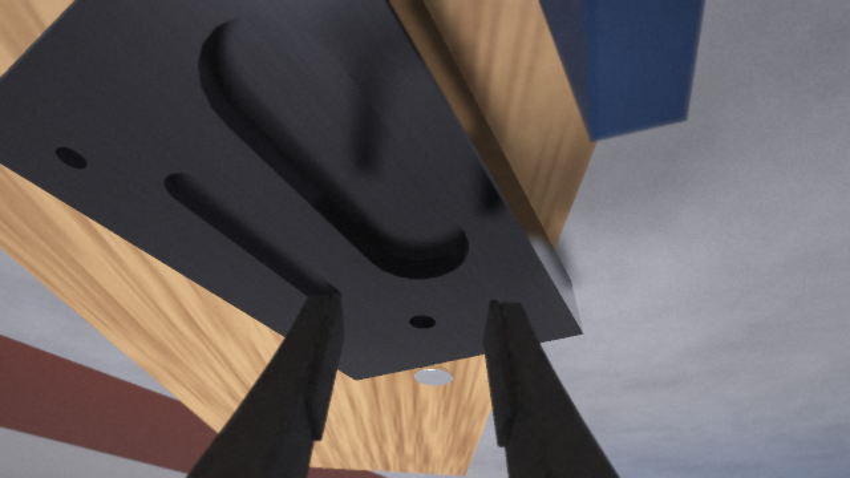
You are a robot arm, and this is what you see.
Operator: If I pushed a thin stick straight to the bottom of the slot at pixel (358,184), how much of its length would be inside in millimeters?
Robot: 7 millimeters
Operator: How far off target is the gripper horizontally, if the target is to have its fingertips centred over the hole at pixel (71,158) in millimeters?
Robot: 85 millimeters
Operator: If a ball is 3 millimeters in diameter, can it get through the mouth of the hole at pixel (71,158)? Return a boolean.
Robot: true
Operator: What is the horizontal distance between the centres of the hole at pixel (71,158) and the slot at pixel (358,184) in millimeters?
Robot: 66 millimeters
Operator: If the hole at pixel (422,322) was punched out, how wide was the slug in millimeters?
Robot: 9 millimeters
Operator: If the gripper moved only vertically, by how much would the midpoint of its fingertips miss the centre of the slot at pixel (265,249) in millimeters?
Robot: 44 millimeters
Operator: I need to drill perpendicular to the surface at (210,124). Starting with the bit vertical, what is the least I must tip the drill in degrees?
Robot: 0 degrees
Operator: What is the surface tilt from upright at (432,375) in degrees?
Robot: 88 degrees
